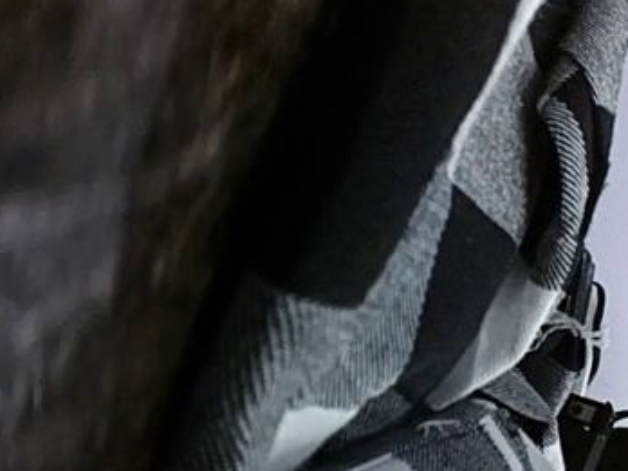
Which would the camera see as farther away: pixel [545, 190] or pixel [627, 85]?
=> I'd go with pixel [627, 85].
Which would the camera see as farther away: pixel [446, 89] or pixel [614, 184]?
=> I'd go with pixel [614, 184].
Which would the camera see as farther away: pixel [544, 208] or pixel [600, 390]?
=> I'd go with pixel [600, 390].
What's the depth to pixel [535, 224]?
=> I'd say 4.4 inches.
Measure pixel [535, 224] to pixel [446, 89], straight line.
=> Straight line: 2.0 inches.
